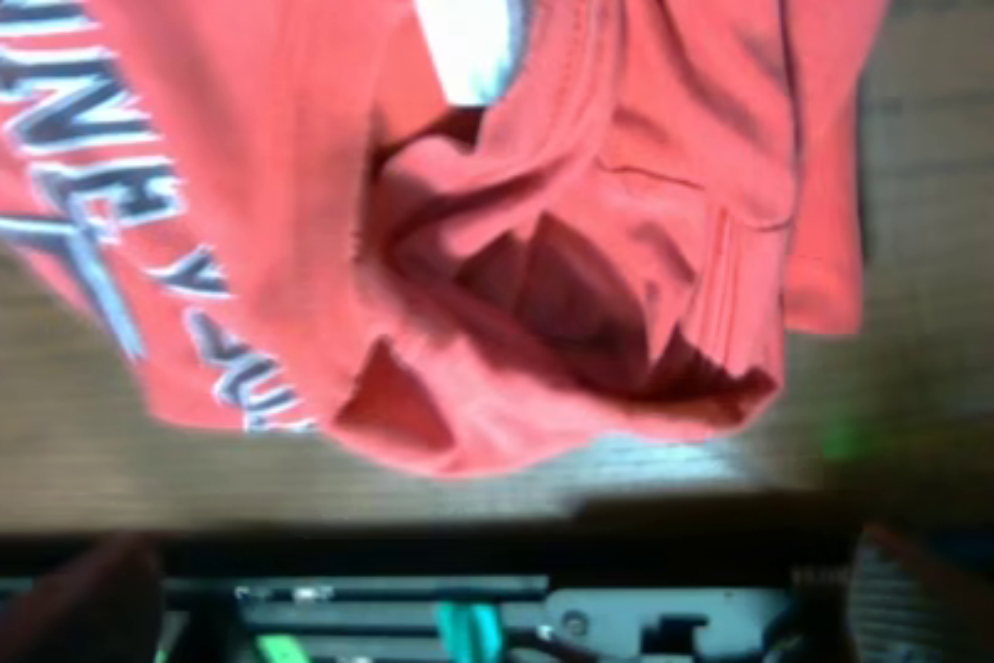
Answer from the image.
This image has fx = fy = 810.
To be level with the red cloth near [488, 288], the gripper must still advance 5 in.
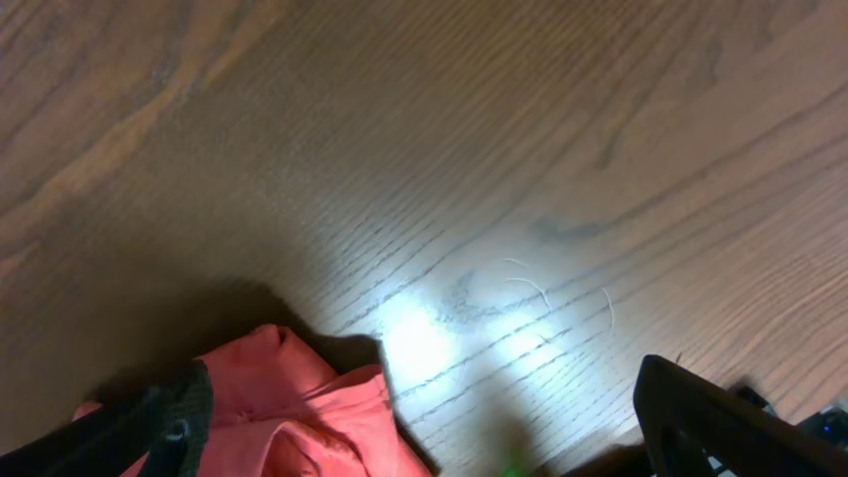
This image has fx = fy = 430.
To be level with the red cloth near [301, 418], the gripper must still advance 5 in.
